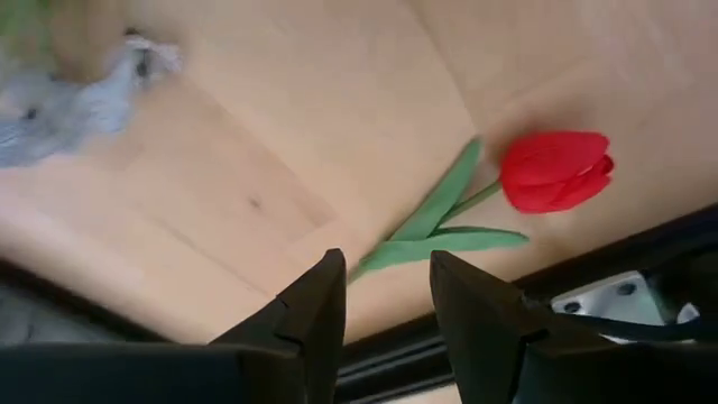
<question>Give your best guess for how wide the red tulip near column 555, row 172 is. I need it in meters. Use a full sentence.</question>
<answer>A grasp on the red tulip near column 555, row 172 requires a jaw opening of about 0.050m.</answer>
